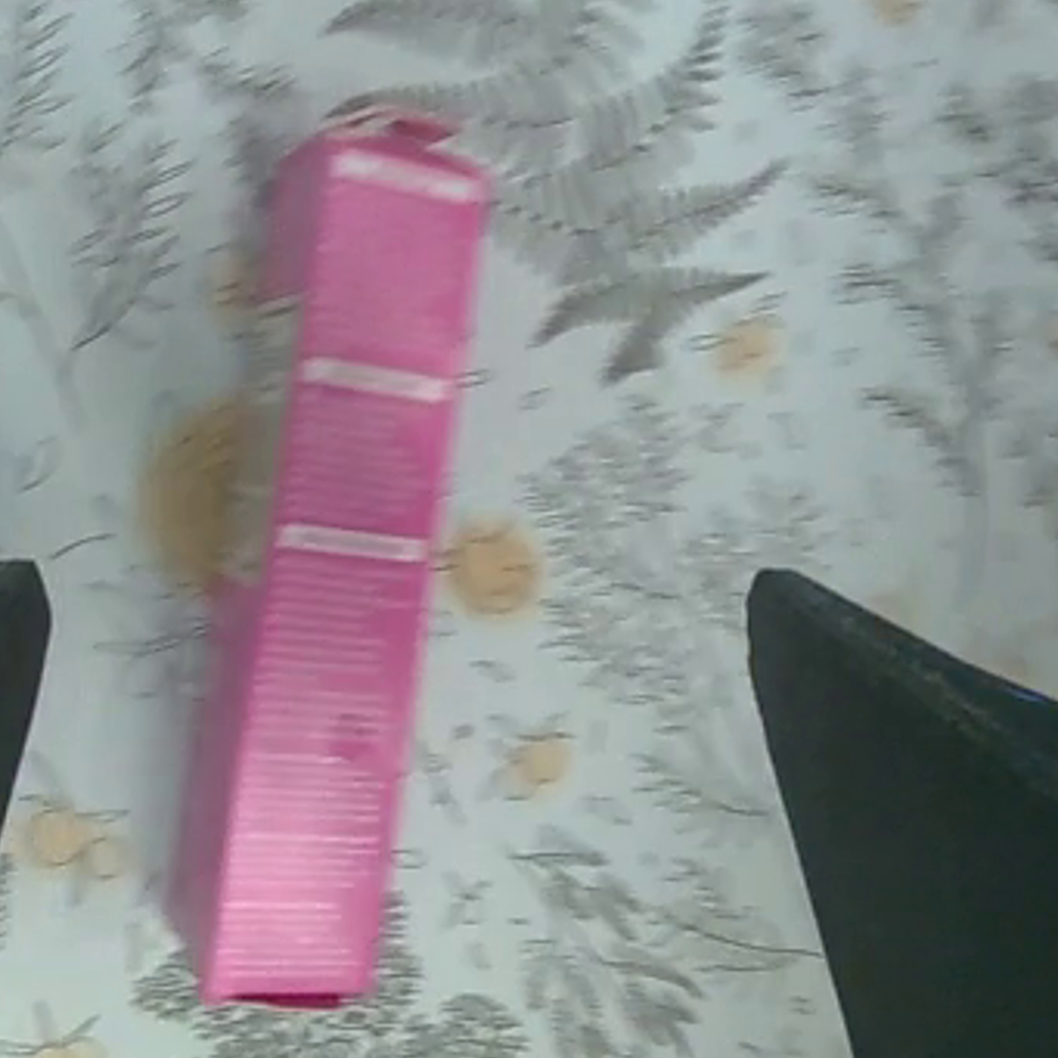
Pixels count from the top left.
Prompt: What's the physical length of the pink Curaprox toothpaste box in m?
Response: 0.172 m

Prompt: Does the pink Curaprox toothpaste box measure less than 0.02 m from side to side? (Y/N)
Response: N

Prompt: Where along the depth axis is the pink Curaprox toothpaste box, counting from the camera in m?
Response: 0.223 m

